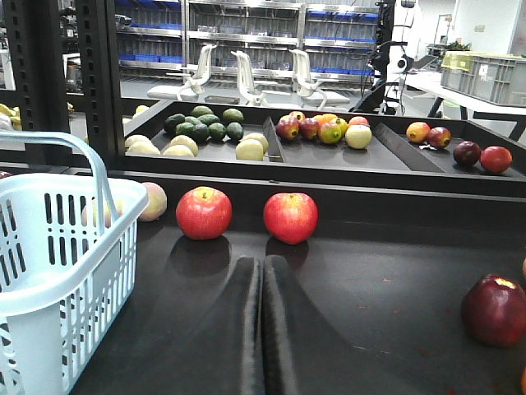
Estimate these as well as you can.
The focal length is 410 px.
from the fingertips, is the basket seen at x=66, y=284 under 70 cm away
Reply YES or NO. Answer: YES.
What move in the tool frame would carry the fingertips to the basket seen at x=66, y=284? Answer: Left 15.6 cm, then down 12.5 cm, then forward 18.6 cm.
